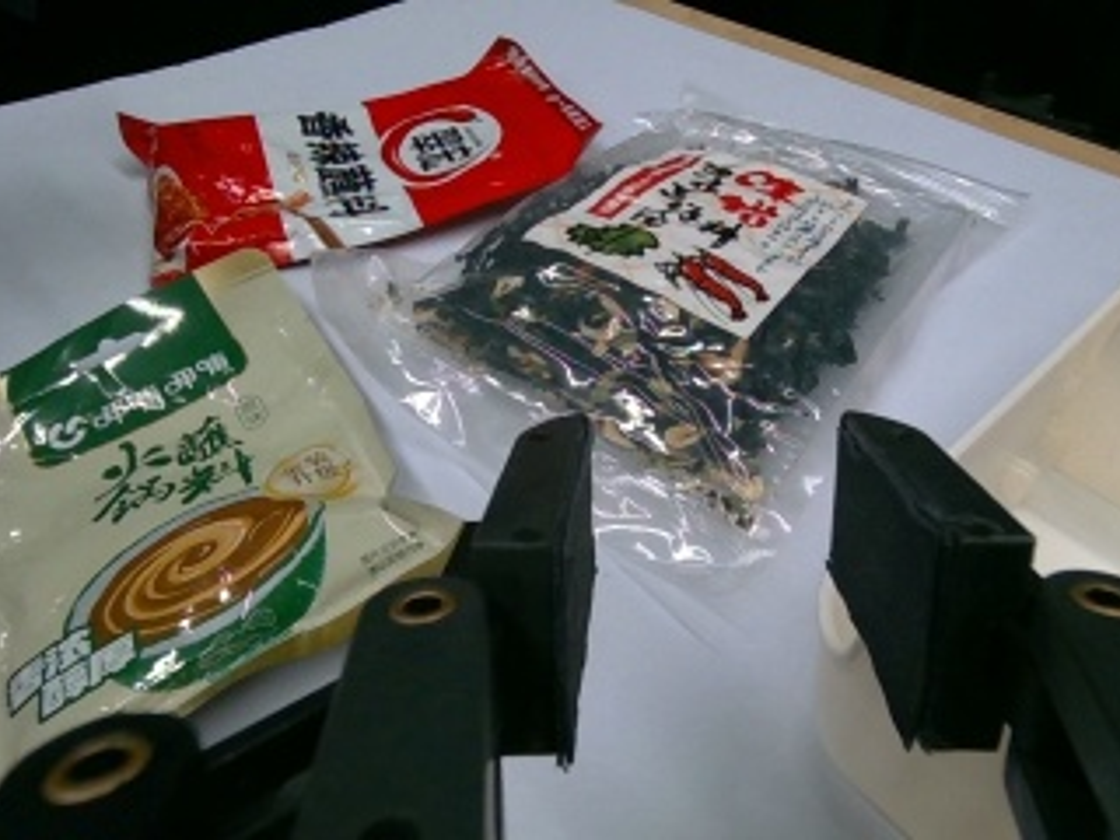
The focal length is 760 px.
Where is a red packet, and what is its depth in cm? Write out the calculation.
Pixel: (292, 183)
Endpoints: (152, 199), (584, 114)
Apparent span = √((584 - 152)² + (199 - 114)²) = 440 px
True span ≈ 20.4 cm
Depth = focal length · true span / apparent span = 760 · 20.4 / 440 = 35.2 cm
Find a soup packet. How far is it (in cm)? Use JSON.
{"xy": [169, 526], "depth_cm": 21.9}
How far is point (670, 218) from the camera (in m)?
0.312
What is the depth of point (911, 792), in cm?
15.3
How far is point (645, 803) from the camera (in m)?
0.183
